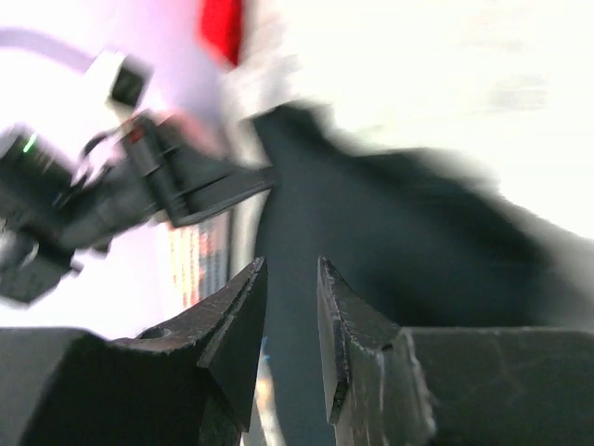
Should the end effector go left or right so it's aligned with the black cloth at (399, 232)? Tell me briefly.
Answer:
My answer: right.
